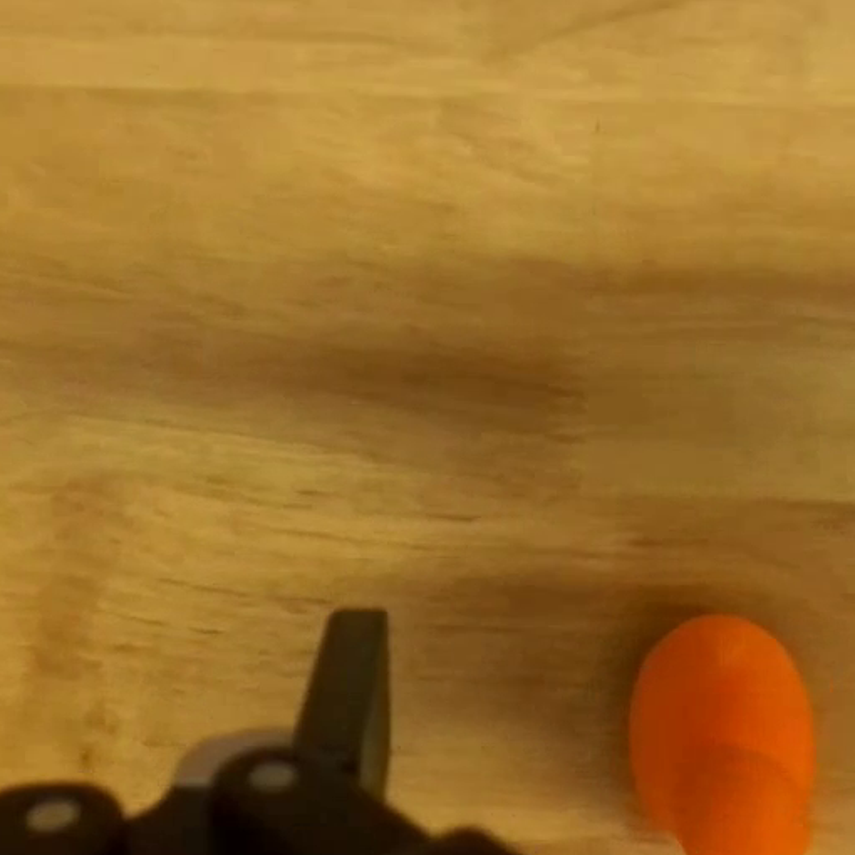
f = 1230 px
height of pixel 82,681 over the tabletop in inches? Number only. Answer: 0.0
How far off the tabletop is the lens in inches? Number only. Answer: 9.7
